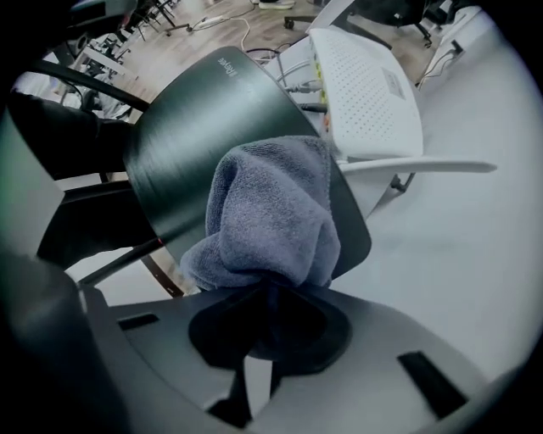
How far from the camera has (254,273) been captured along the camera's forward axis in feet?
0.296

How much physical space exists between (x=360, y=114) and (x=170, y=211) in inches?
7.89

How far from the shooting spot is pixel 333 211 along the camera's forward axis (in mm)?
91

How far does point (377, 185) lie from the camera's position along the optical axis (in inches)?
4.86

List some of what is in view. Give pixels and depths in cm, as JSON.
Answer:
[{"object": "bunched grey-blue cloth", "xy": [271, 212], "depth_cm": 8.9}, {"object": "black router", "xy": [212, 110], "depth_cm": 7.7}]

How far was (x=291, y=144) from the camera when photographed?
0.302 ft

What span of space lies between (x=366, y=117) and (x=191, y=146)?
0.154 m

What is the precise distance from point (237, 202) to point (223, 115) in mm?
69

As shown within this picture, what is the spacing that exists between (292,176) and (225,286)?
0.320 feet

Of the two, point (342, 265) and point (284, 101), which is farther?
point (342, 265)

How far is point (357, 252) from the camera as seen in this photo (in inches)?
3.90

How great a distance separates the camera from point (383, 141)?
86mm

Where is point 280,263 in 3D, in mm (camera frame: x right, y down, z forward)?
(3, 32, 85)

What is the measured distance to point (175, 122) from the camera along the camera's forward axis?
0.080 metres

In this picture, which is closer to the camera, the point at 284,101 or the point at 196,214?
the point at 284,101

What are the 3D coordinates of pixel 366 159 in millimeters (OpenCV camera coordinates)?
(86, -54, 99)

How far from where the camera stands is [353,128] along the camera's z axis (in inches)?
3.44
